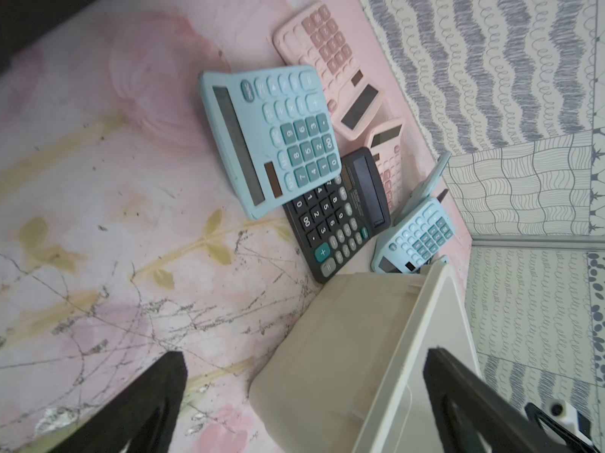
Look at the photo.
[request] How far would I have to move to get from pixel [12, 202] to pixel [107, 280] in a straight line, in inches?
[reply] 3
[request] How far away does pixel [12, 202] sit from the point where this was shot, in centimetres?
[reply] 15
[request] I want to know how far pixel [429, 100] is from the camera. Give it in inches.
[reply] 21
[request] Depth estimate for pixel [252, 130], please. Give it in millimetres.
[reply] 234
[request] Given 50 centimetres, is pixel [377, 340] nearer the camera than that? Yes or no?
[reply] Yes
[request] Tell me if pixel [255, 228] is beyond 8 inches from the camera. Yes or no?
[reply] Yes
